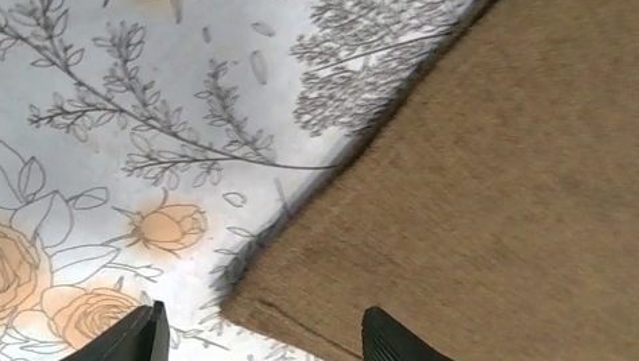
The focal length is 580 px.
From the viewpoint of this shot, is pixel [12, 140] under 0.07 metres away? no
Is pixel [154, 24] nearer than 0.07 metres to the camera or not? no
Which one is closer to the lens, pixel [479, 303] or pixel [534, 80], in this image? pixel [534, 80]
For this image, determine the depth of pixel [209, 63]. 0.147 metres
